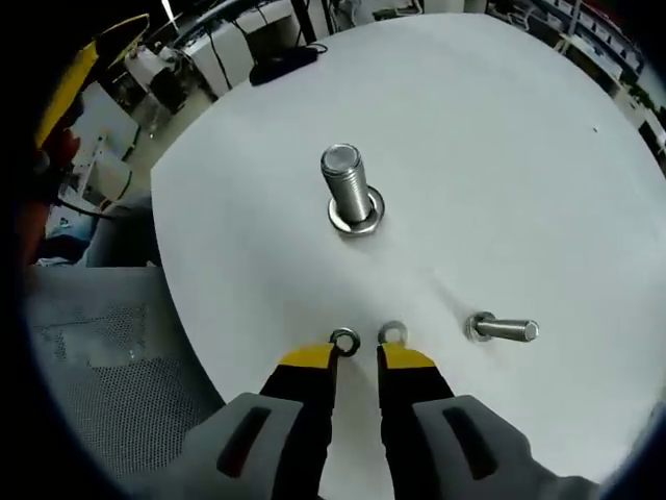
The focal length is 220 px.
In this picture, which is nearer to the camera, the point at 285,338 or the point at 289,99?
the point at 285,338

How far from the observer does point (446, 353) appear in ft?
0.396

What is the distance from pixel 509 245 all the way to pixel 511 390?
11.0 centimetres

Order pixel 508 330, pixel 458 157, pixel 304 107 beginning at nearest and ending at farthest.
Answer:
pixel 508 330 → pixel 458 157 → pixel 304 107

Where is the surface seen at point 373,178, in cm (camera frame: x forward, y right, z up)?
(16.3, 1.7, 5.4)

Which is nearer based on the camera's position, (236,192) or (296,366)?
(296,366)

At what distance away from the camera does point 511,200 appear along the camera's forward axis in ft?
0.463

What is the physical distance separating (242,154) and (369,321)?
0.669 ft

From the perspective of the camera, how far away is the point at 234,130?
21.6 centimetres

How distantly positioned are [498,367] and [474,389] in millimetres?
23

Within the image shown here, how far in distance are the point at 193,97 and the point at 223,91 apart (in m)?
1.093

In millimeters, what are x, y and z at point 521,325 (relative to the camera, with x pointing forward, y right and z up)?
(70, 74, -33)

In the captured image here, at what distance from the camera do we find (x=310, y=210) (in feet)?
0.535

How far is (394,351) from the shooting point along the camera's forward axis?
9.7cm

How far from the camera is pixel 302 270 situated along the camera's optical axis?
0.151 m

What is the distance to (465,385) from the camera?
0.111 meters

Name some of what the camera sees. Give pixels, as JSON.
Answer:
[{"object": "grey mesh chair", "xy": [104, 354]}]

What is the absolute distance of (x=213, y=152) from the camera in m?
0.211
